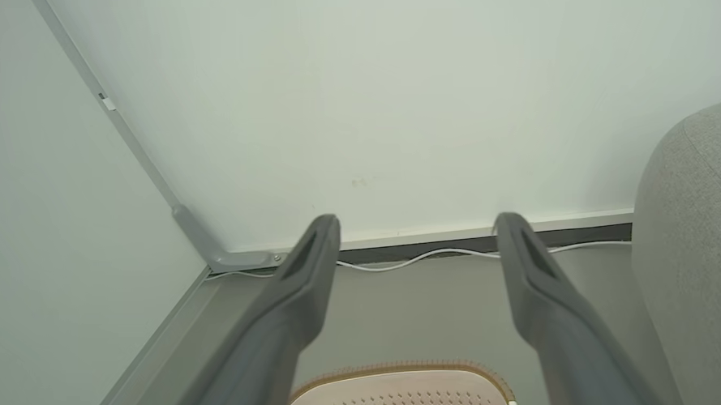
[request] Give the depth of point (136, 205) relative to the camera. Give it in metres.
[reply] 0.752 m
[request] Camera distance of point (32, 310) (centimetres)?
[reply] 58.8 cm
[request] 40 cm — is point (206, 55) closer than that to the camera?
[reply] no
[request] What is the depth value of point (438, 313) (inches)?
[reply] 25.4 in
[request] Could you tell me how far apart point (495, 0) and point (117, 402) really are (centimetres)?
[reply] 82.3 cm
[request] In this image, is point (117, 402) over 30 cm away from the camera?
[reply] yes
